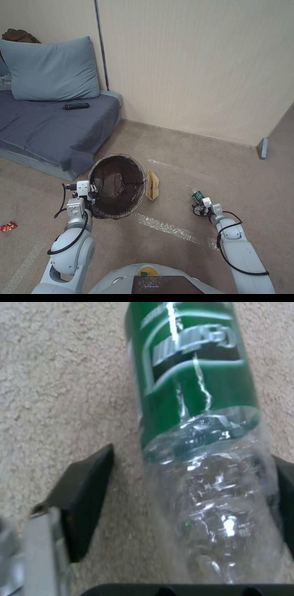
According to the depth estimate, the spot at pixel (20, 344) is 14.7 centimeters from the camera.
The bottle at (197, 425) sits 9.2 centimeters from the camera.
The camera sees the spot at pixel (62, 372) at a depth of 14.5 centimeters.
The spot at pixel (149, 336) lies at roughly 10.1 centimeters from the camera.
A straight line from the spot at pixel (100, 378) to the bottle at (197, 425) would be 8.3 centimeters long.
